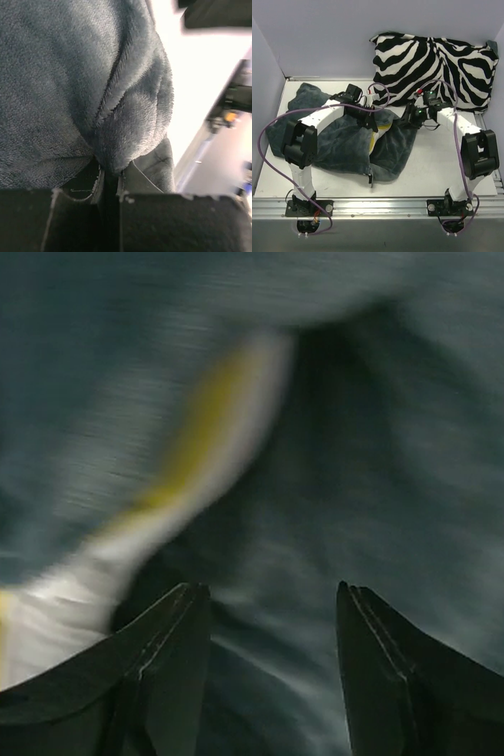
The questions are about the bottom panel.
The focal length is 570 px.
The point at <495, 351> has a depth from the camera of 6.3 inches.
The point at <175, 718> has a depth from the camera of 4.1 inches.
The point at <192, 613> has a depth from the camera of 4.9 inches.
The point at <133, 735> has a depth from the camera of 3.0 inches.
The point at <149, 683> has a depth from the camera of 3.3 inches.
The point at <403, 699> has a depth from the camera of 3.0 inches.
